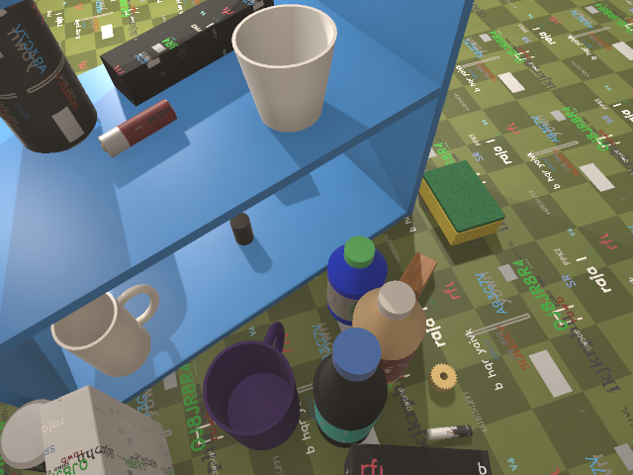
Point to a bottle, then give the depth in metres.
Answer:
[349,388], 0.300 metres

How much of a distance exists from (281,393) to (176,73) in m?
0.35

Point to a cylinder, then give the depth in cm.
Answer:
(241, 229), 54.2 cm

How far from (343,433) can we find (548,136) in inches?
21.53

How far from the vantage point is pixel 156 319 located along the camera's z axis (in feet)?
1.71

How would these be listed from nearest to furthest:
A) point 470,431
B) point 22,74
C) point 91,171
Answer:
point 22,74, point 91,171, point 470,431

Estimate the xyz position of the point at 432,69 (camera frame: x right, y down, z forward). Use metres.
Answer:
(0.108, -0.158, 0.420)

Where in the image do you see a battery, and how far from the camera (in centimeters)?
(137,128), 38.0 centimeters

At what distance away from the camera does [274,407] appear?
475 millimetres

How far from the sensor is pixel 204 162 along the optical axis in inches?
14.95

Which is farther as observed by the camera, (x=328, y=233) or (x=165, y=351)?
(x=328, y=233)

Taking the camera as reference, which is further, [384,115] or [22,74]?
[384,115]

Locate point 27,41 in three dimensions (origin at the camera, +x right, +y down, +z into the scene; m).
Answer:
(-0.215, -0.146, 0.310)

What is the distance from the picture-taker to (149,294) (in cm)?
47.1

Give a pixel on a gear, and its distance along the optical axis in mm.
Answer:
(443, 373), 485 mm

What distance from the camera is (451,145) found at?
0.68 m

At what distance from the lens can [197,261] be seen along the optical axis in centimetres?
56.3

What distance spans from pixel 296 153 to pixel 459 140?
38.7cm

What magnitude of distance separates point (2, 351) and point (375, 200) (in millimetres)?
456

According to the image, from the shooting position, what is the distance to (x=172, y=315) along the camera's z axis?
1.719ft

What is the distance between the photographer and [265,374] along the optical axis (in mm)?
493
